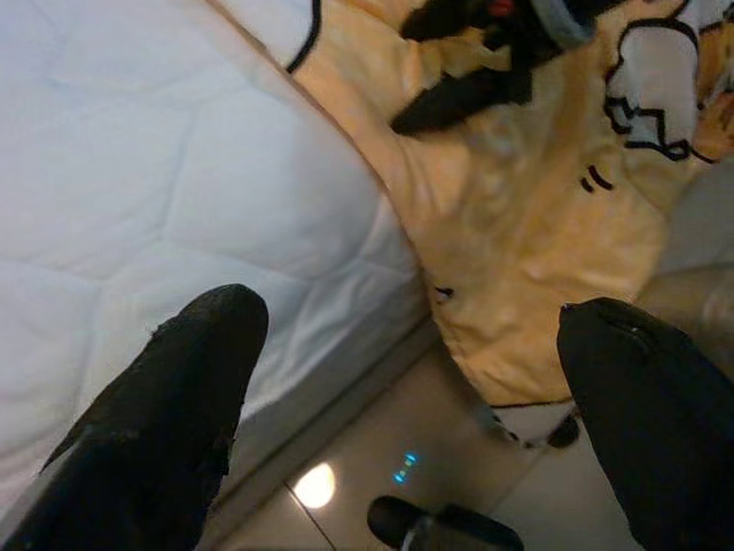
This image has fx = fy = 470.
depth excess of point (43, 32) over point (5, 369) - 0.06 metres.
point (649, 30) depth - 0.36 metres.
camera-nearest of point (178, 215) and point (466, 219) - Point (178, 215).
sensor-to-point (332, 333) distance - 0.32 metres.
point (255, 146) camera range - 0.27 metres.
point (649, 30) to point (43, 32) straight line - 0.43 metres.
